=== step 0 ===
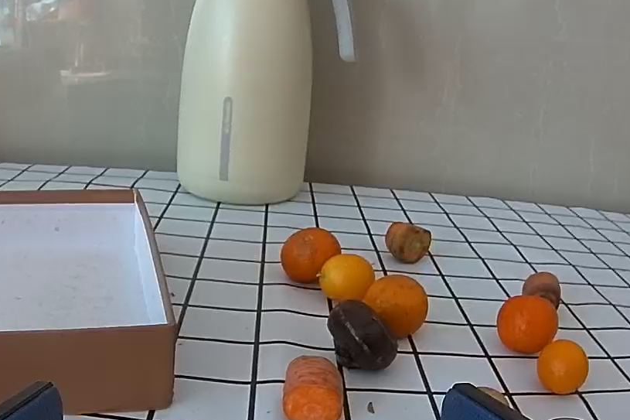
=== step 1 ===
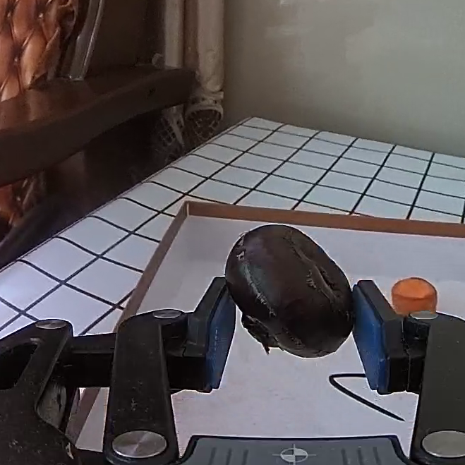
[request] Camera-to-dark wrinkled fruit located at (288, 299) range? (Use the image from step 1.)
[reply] Looks like 12.9 cm.
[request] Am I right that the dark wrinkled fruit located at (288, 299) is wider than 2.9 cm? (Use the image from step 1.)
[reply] Yes.
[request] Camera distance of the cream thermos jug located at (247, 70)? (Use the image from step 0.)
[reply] Looks like 51.8 cm.
